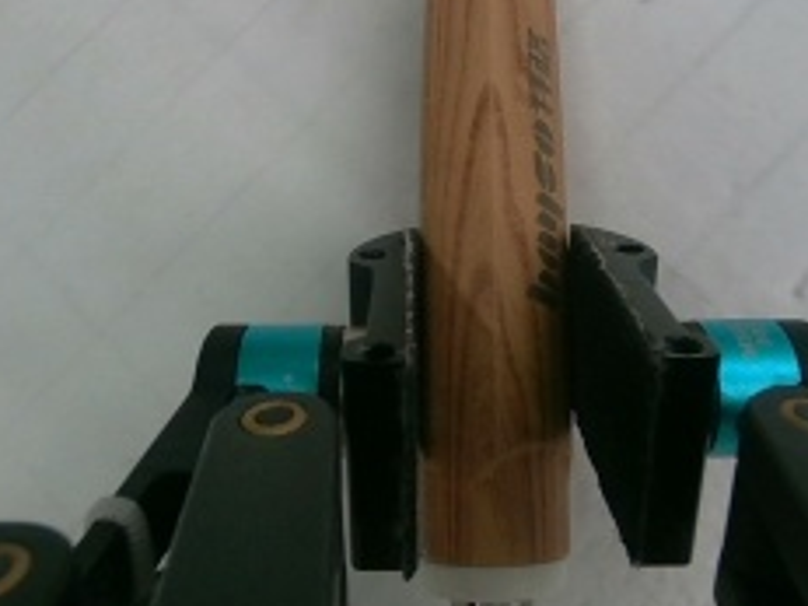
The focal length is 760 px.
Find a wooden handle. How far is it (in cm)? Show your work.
Pixel: (494, 453)
Opposite edges: (424, 206), (561, 206)
Apparent size = 561 - 424 = 137 px
Real size: about 1.7 cm
Distance = focal length * real size / apparent size = 760 * 1.7 / 137 = 9.4 cm
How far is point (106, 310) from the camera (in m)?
0.126
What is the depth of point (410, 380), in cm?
7.5
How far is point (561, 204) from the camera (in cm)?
9.6
